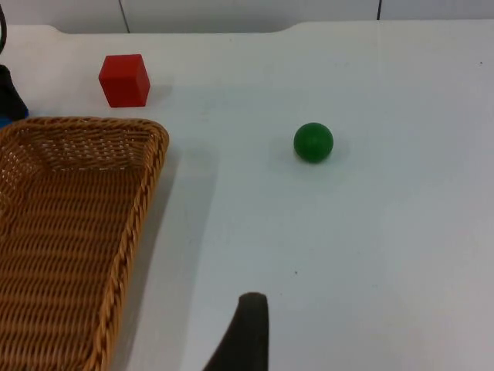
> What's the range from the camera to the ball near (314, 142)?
20.2 in.
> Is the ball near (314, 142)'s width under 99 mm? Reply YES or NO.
YES.
